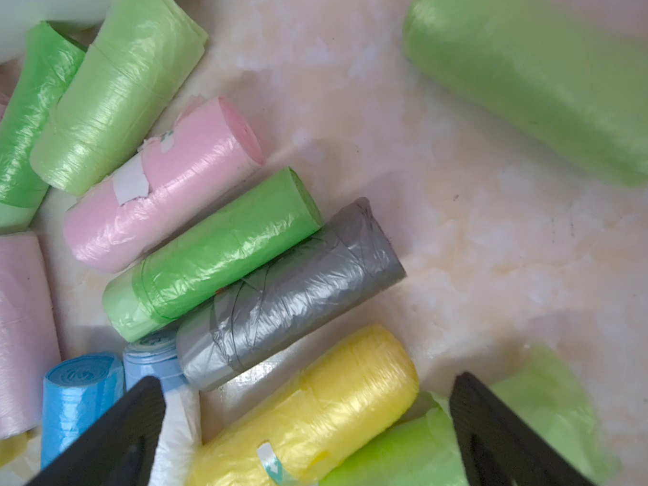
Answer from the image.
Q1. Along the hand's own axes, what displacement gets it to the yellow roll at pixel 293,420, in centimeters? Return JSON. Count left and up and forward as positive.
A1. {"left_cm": 0.5, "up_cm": -9.0, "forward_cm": 5.0}

